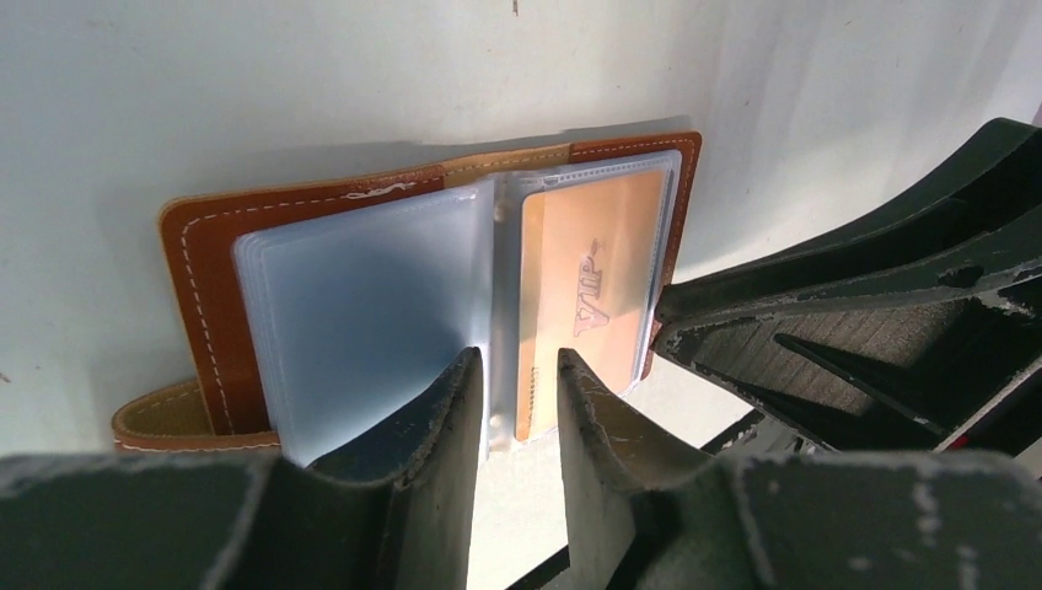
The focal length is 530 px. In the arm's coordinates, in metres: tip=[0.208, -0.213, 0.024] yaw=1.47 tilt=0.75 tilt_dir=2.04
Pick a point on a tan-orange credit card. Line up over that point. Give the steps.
Tan-orange credit card: at (587, 221)
Going straight down, the gripper lands at: (503, 349)
Offset right in the image: about 0.031 m
Offset up in the image: about 0.032 m
Image right, in the arm's axes = (cos(yaw), sin(yaw)) = (cos(1.47), sin(1.47)) = (0.101, 0.995)
Image up, in the arm's axes = (-sin(yaw), cos(yaw)) = (-0.995, 0.101)
Move = offset right * image right + offset up * image up = 0.031 * (0.101, 0.995) + 0.032 * (-0.995, 0.101) = (-0.029, 0.034) m
Goal = tip + move = (0.208, -0.213) + (-0.029, 0.034) = (0.179, -0.179) m
Length of the move = sqrt((-0.029)^2 + 0.034^2) = 0.045 m
Lined up before moving (within 0.02 m)? 0.045 >= 0.02, so no
